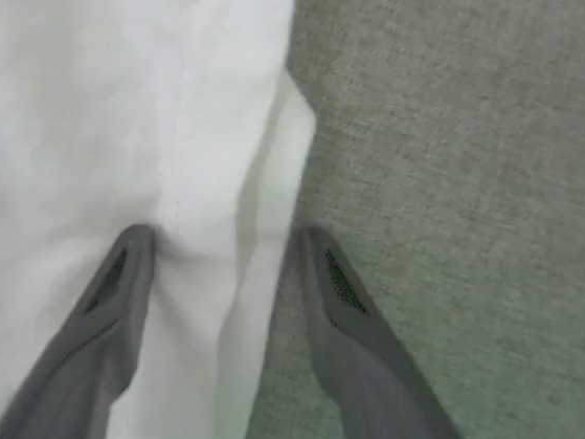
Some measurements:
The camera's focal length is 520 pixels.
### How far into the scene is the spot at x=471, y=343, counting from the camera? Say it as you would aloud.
Ten centimetres.

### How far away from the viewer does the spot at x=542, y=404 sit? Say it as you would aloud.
Ten centimetres.

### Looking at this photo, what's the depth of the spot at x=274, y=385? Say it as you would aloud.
Ten centimetres.

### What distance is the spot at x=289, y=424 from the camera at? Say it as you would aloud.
Ten centimetres.

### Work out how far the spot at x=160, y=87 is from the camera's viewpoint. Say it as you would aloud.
Nine centimetres.

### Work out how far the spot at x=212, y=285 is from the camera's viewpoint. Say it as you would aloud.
Nine centimetres.

